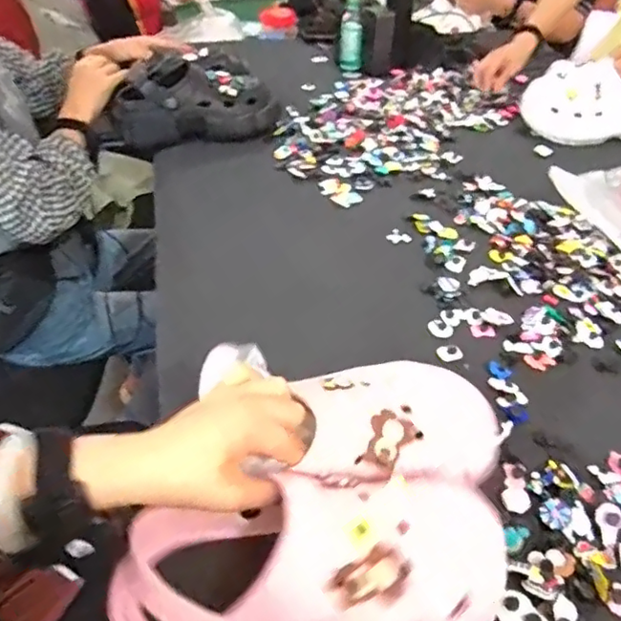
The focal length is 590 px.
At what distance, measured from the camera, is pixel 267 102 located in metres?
1.050

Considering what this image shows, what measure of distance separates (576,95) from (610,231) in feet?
1.067

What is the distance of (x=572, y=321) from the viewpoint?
684 mm

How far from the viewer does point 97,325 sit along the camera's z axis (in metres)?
1.129

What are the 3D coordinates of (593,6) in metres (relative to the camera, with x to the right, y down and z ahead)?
(0.858, -0.919, 1.760)

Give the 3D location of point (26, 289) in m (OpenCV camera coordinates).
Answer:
(-0.491, -0.036, 1.053)

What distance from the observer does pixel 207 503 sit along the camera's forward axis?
14.63 inches

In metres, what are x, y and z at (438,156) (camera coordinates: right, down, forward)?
(0.222, -0.264, 1.007)

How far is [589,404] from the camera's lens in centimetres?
59.3

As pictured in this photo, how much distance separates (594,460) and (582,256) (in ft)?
1.089

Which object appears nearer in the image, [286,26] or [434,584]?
[434,584]

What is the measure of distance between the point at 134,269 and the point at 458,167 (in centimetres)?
73.8

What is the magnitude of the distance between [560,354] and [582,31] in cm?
157.6

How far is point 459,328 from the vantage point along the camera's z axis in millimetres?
683

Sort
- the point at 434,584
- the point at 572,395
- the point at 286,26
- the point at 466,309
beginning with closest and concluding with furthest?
1. the point at 434,584
2. the point at 572,395
3. the point at 466,309
4. the point at 286,26

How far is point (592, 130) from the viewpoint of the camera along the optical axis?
103.7 centimetres

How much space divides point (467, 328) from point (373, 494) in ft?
1.122

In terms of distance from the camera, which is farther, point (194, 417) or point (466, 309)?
point (466, 309)

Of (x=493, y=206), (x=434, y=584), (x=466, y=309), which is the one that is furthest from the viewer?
(x=493, y=206)

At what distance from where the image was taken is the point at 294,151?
1.003 meters

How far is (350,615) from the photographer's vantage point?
0.347 m

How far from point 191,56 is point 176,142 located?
197mm
